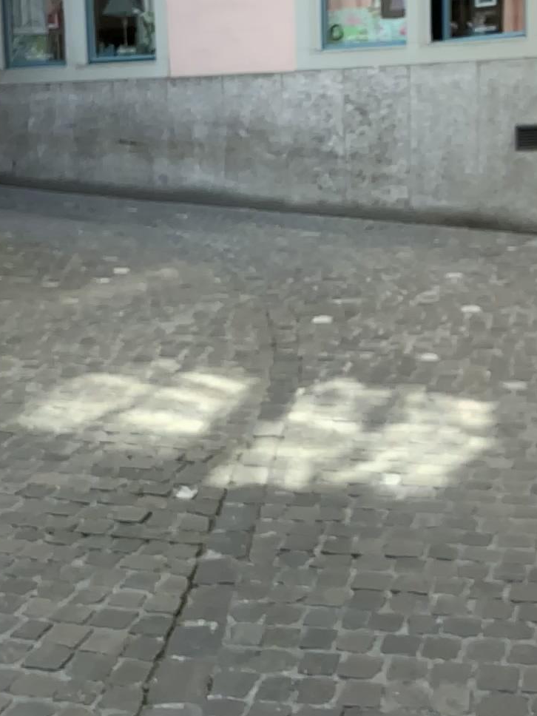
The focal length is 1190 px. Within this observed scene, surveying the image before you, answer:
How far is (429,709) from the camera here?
2.53m

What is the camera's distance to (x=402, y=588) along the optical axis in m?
3.09

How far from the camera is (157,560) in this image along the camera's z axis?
334 cm

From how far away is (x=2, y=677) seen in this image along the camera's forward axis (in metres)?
2.78

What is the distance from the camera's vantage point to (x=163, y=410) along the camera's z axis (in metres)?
4.61

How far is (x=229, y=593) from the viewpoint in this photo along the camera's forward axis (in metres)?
3.13

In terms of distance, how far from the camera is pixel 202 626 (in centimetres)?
296

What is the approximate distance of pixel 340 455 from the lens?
409cm

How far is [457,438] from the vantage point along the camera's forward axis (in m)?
4.16
